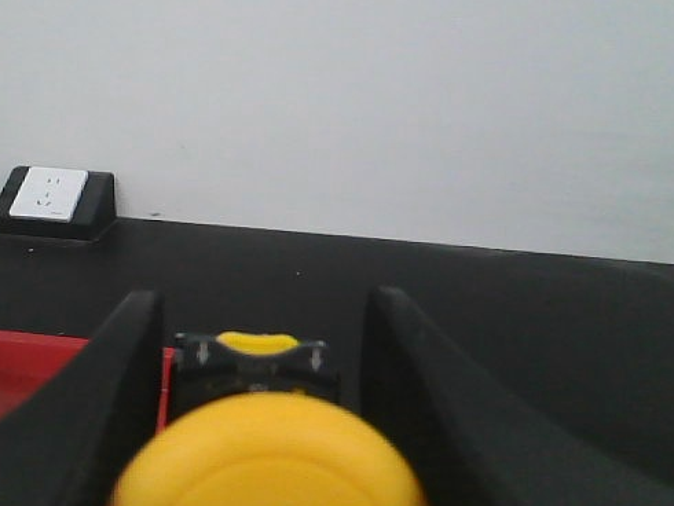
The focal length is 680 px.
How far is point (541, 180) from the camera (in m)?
0.882
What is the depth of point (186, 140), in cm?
94.2
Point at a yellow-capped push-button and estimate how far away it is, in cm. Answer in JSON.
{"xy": [271, 468], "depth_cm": 7.7}
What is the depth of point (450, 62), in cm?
84.3
